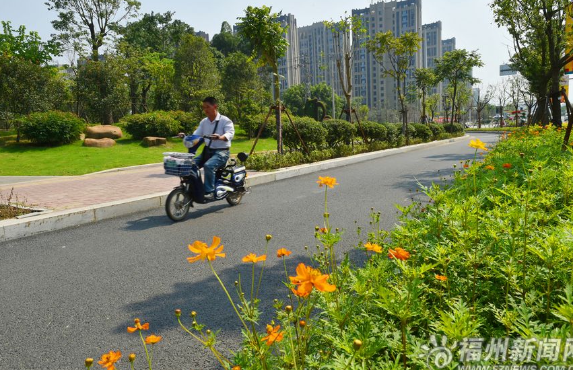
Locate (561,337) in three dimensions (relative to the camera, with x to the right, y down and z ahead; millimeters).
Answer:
(804, 447, 1150)

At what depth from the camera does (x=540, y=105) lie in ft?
48.6

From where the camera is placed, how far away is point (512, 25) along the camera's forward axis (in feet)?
48.4

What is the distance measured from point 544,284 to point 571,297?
0.72 meters

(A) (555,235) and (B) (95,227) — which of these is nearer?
(A) (555,235)

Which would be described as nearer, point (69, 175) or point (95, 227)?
point (95, 227)

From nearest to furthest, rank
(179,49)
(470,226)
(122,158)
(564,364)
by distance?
(564,364) < (470,226) < (122,158) < (179,49)

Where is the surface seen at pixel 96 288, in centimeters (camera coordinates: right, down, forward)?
(-166, 91, 348)

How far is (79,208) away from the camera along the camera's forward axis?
6283 mm

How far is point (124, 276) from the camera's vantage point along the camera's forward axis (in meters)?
3.76

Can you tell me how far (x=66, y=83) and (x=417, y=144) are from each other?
27728 millimetres

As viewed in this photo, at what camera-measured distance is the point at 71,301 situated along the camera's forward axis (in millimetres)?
3227

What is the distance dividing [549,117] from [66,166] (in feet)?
64.9

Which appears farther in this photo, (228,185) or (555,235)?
(228,185)

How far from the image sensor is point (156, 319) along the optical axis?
284cm

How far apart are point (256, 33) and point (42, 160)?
386 inches

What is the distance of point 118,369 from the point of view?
230 cm

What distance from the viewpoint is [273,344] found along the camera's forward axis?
65.2 inches

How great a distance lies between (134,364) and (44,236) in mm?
3891

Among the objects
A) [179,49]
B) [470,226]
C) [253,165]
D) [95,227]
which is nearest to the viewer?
[470,226]

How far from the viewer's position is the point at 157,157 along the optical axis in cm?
1627

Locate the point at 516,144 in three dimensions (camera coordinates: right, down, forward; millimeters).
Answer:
(4014, -712, 6892)

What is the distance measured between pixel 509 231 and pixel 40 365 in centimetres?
276
